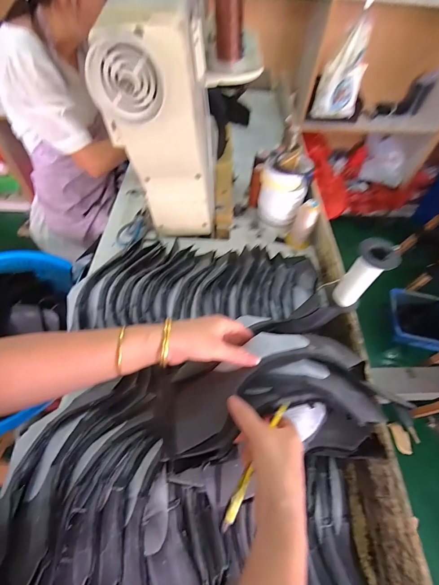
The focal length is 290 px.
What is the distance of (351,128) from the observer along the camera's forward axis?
1.678m

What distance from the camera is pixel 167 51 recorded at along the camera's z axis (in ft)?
1.363

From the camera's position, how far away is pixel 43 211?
978mm

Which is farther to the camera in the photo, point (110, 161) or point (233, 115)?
point (233, 115)

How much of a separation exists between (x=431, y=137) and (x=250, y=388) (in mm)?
2013

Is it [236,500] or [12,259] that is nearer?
[236,500]

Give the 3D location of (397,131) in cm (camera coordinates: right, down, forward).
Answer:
(104.6, -94.6, 168.2)

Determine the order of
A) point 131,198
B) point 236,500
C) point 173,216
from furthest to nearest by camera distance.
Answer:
point 131,198, point 173,216, point 236,500

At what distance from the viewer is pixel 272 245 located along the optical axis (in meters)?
0.746

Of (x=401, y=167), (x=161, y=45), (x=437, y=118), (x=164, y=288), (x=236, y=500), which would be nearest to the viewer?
(x=236, y=500)

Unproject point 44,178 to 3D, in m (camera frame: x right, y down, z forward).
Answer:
(-0.562, -0.366, 0.918)

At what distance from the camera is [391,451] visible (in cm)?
40.7

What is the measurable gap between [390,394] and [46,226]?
1.437 m

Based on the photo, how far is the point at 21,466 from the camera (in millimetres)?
391

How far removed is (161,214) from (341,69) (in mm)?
1231

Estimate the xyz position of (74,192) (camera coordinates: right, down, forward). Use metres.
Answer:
(-0.485, -0.335, 0.956)

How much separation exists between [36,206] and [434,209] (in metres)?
2.298

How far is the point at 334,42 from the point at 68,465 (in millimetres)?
1731

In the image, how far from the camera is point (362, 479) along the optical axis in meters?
0.485

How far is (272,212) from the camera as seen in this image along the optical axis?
720 mm

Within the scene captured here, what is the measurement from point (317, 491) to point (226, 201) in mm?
660

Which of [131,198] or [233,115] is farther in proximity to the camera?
[233,115]

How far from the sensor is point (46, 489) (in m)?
0.381
